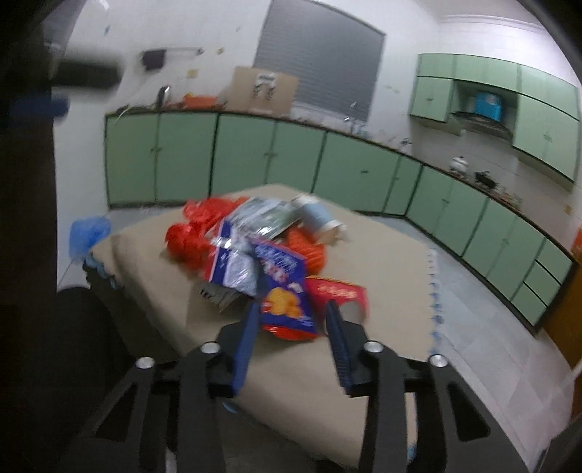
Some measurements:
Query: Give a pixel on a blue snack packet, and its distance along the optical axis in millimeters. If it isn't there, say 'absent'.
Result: (287, 287), 247mm
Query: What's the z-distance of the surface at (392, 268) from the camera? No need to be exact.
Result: The camera is 412mm from the surface at (392, 268).
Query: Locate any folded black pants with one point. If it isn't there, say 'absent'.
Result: absent
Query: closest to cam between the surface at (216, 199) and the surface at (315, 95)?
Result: The surface at (216, 199) is closer.
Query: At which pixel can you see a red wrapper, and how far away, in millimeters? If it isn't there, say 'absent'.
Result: (337, 291), 264mm
